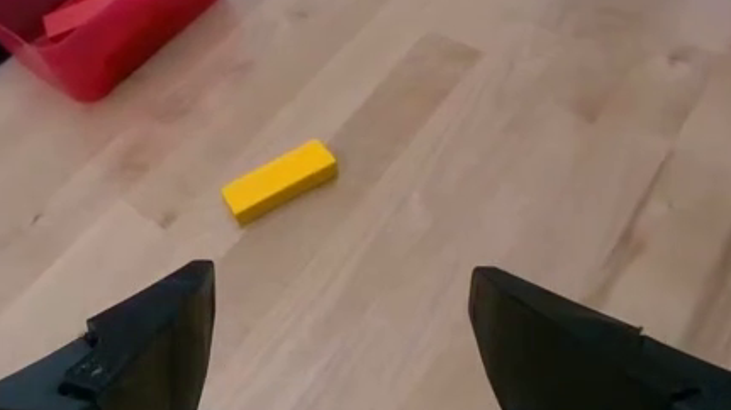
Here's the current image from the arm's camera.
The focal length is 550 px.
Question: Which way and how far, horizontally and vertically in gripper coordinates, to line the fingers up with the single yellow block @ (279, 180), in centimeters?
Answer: Move the gripper 1.9 centimeters to the left and 5.4 centimeters down.

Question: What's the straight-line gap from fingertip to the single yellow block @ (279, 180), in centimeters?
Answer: I'd put it at 25.1 centimeters.

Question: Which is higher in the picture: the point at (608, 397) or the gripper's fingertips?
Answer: In the picture, the gripper's fingertips appear higher than the point at (608, 397).

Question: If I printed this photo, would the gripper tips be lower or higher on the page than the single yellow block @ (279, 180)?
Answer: The gripper tips are lower in the photo.

